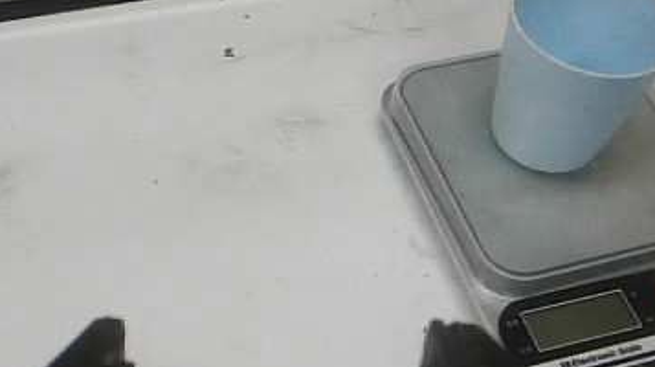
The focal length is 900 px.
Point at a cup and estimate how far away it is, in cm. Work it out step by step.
Location: (589, 39)
Edge pixels: (508, 20), (630, 111)
Apparent span = √((630 - 508)² + (111 - 20)²) = 152 px
Real span ≈ 7.0 cm
Distance from the camera = focal length × real span / apparent span = 900 × 7.0 / 152 = 41.4 cm
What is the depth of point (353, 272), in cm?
45.8
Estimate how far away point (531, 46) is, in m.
0.40
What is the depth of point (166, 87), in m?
0.53
